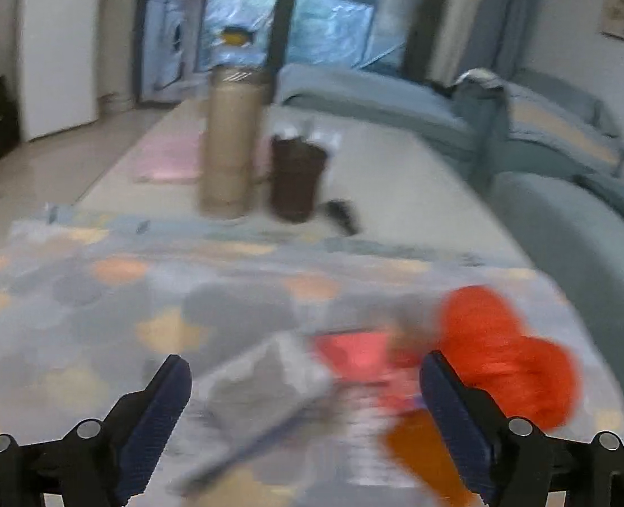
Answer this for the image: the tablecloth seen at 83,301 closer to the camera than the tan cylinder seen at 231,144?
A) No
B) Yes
B)
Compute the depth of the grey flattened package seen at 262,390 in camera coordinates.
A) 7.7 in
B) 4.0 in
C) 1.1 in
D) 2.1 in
A)
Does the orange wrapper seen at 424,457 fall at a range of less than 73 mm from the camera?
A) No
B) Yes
A)
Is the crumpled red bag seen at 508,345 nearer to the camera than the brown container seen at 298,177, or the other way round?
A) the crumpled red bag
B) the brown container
A)
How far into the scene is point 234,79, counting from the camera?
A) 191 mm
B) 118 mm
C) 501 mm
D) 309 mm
D)
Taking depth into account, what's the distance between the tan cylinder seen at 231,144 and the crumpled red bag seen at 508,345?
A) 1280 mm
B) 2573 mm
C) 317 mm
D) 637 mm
C)
